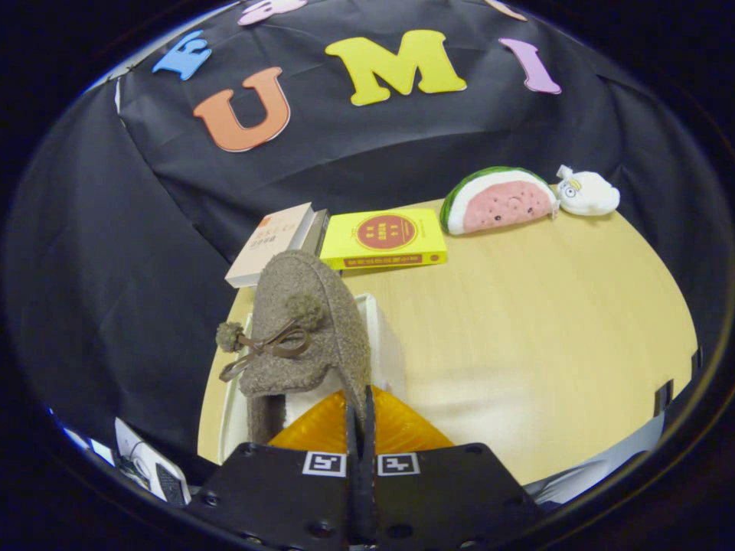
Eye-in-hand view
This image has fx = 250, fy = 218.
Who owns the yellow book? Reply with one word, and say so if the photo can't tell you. Unknown
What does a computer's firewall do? Filters network traffic
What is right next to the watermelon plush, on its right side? A small white soft toy is next to it.
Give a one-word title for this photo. Gripping
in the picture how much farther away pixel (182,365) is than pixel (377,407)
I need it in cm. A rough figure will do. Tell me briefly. By about 58cm.
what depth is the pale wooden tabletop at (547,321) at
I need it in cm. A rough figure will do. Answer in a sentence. I'd estimate 34cm.
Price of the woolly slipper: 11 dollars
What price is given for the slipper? 11 dollars
